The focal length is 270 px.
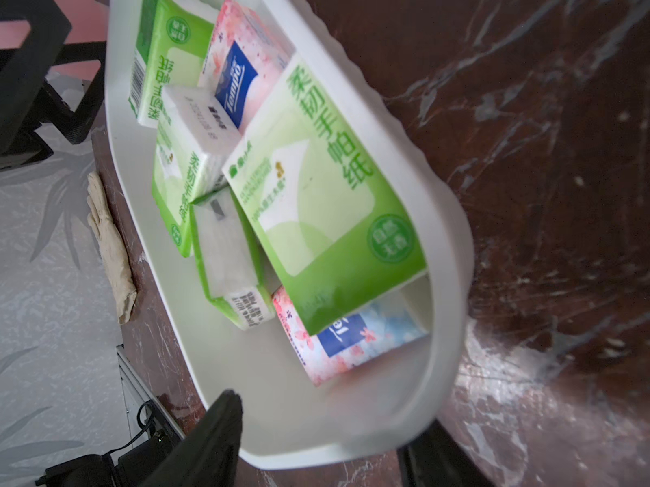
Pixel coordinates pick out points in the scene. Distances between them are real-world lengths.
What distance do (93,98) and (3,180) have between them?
1.490ft

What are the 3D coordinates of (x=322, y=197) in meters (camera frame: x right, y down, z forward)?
(-0.001, -0.014, 0.087)

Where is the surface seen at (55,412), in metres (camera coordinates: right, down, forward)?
(-0.573, 0.336, 0.559)

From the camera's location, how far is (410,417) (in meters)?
0.069

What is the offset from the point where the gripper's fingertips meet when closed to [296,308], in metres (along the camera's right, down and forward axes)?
(-0.008, -0.029, 0.004)

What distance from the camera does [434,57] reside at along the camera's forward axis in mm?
110

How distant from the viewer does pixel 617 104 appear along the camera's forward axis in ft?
0.275

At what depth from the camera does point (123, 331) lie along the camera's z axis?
21.75 inches

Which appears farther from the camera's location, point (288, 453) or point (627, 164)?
point (288, 453)

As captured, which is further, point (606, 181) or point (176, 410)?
point (176, 410)

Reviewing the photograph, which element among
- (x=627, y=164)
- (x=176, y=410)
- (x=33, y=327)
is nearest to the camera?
(x=627, y=164)

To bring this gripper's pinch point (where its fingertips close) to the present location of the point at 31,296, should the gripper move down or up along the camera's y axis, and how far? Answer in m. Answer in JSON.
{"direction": "down", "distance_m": 0.044}

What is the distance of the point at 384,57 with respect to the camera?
123mm

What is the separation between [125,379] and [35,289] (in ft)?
0.815

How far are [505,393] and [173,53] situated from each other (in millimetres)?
234

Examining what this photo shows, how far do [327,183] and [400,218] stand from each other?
0.025 m

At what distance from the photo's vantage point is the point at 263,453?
11.4 centimetres

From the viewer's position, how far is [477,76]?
0.337 ft

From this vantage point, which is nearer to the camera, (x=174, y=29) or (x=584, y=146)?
(x=584, y=146)

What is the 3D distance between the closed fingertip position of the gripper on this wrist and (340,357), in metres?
0.034

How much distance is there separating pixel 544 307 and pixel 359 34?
0.132 meters

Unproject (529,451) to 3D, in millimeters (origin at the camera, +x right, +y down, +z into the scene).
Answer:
(80, 76, 109)

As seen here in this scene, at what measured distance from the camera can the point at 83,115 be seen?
218 millimetres

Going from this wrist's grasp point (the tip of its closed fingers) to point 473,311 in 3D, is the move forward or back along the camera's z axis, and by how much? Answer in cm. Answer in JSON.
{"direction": "forward", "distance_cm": 2.1}

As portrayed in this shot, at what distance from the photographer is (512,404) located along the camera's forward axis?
11.1 cm

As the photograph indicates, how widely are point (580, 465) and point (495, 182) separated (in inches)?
3.85

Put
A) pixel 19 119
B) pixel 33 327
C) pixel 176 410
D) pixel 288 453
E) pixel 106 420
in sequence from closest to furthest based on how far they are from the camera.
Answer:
1. pixel 288 453
2. pixel 19 119
3. pixel 176 410
4. pixel 33 327
5. pixel 106 420
